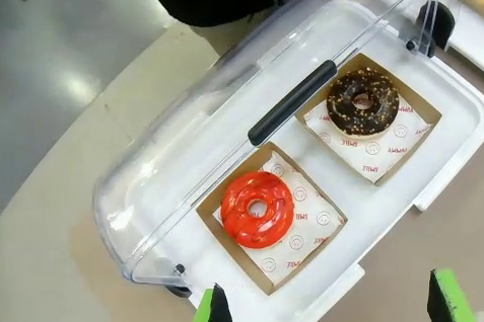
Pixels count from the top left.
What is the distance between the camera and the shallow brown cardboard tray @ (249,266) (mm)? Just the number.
438

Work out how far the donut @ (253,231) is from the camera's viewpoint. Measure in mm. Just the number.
427

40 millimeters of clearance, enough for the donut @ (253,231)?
No

